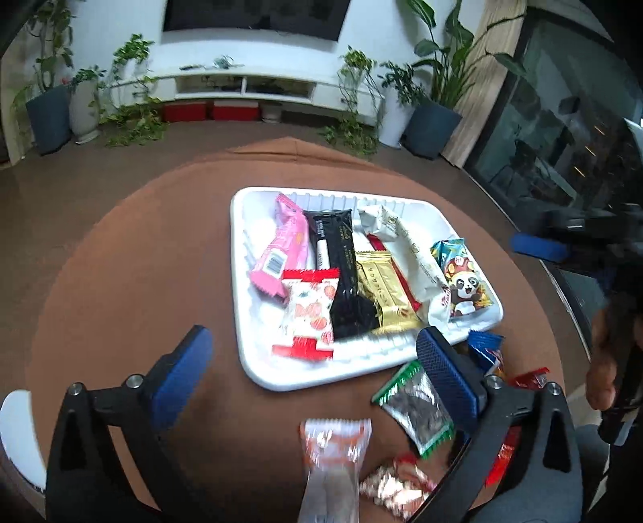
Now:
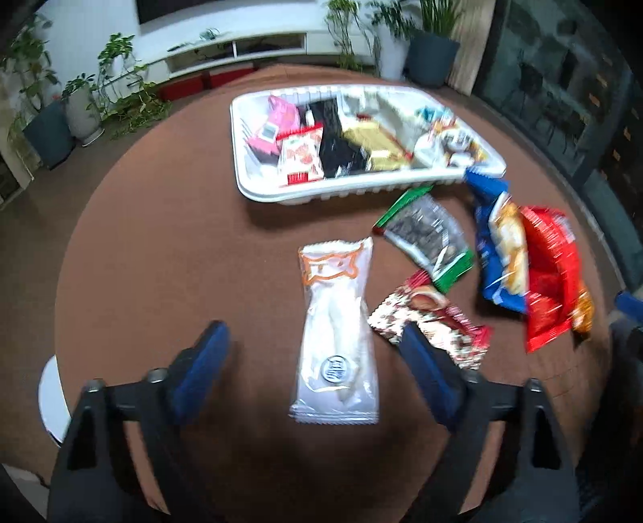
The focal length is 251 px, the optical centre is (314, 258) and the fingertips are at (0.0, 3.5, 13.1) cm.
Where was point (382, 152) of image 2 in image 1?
[392, 307]
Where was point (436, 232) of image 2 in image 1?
[429, 408]
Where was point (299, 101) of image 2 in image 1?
[309, 206]
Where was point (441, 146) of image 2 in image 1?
[449, 296]
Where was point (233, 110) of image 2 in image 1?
[235, 211]
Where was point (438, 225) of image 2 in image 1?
[432, 401]
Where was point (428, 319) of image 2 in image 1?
[407, 486]
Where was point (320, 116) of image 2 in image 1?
[334, 248]
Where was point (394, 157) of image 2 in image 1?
[403, 311]
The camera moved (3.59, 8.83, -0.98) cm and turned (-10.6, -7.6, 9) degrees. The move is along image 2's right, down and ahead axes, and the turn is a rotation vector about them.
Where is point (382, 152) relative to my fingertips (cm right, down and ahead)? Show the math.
Same point in image 1: (392, 307)
Lens distortion: too large to triangulate
Estimated depth ≈ 20.7 cm
Right of the camera ≈ 6.1 cm
Down from the camera ≈ -9.6 cm
Offset = (right, down, depth) - fingertips = (6.1, -9.6, 20.7) - (0.0, 3.5, 13.1) = (6.1, -13.1, 7.6) cm
If I closed now, would that point be between the fingertips? no
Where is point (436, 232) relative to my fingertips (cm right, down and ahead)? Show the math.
Same point in image 1: (429, 408)
Lens distortion: too large to triangulate
Estimated depth ≈ 16.6 cm
Right of the camera ≈ 8.9 cm
Down from the camera ≈ -1.9 cm
Offset = (right, down, depth) - fingertips = (8.9, -1.9, 16.6) - (0.0, 3.5, 13.1) = (8.9, -5.4, 3.5) cm
If I closed now, would that point be between the fingertips? no
